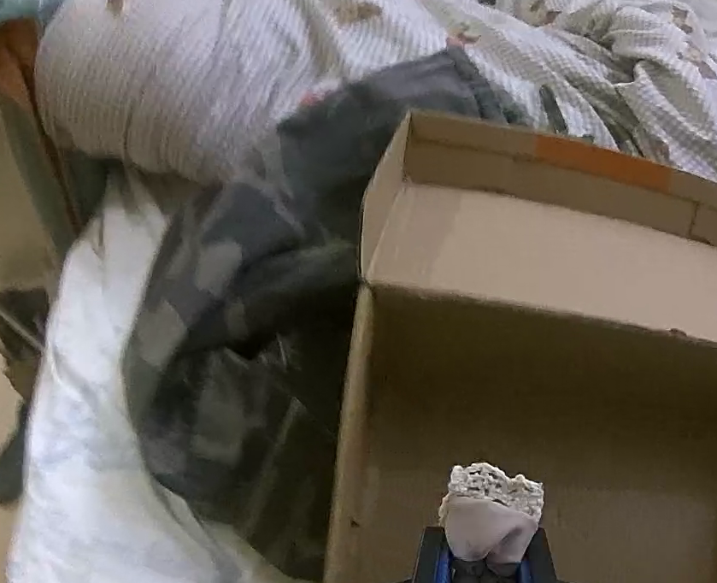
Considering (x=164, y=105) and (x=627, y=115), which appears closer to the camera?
(x=164, y=105)

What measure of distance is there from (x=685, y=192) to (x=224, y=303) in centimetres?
31.5

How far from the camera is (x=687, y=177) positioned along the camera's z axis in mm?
319

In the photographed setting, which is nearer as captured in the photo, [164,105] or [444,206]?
[444,206]

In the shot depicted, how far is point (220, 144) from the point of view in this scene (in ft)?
1.250

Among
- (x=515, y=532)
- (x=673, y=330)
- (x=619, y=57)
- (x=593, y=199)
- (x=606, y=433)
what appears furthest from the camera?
(x=619, y=57)

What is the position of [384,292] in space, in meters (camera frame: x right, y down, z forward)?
(0.009, 0.001, 0.195)

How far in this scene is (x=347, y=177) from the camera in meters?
0.354

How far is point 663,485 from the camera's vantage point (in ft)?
0.819

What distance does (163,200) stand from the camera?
0.436 metres

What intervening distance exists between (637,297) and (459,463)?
12.6 centimetres

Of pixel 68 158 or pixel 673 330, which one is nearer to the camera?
pixel 673 330

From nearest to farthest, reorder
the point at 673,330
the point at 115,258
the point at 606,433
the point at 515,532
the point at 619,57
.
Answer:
1. the point at 515,532
2. the point at 673,330
3. the point at 606,433
4. the point at 115,258
5. the point at 619,57

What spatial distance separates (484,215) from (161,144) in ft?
0.839

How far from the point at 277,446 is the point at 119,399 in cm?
13.4

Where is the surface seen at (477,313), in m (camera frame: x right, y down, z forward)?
(0.045, 0.008, 0.197)

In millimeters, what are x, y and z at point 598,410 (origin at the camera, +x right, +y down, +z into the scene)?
(136, 66, 272)

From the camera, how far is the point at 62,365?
340mm

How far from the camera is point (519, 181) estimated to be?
341 mm

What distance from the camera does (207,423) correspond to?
25.9 cm

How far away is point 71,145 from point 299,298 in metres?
0.279

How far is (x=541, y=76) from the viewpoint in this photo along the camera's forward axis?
1.553ft

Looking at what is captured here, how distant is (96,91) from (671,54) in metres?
0.506
